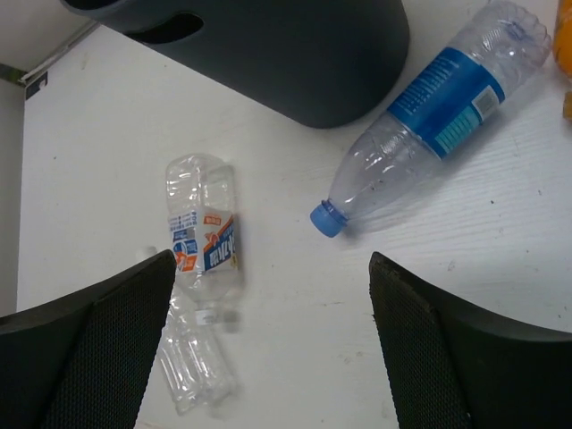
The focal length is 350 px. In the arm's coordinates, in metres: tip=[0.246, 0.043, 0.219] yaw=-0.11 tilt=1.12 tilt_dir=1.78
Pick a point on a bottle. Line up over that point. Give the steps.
Bottle: pixel (499, 49)
Spot straight below the gripper: (402, 265)
Gap right in the picture: about 0.091 m
Gap up in the picture: about 0.155 m
Picture right, in the arm's axes = (cos(yaw), sin(yaw)) = (cos(-0.11), sin(-0.11)) = (0.994, -0.110)
Picture up, in the arm's axes = (-sin(yaw), cos(yaw)) = (0.110, 0.994)
Move = gap right * picture right + gap up * picture up = 0.091 * (0.994, -0.110) + 0.155 * (0.110, 0.994) = (0.108, 0.144) m
Goal = tip + move = (0.246, 0.043) + (0.108, 0.144) = (0.354, 0.187) m
Distance to move = sqrt(0.108^2 + 0.144^2) = 0.180 m
Lined up before moving (within 0.02 m)? 0.180 >= 0.02, so no
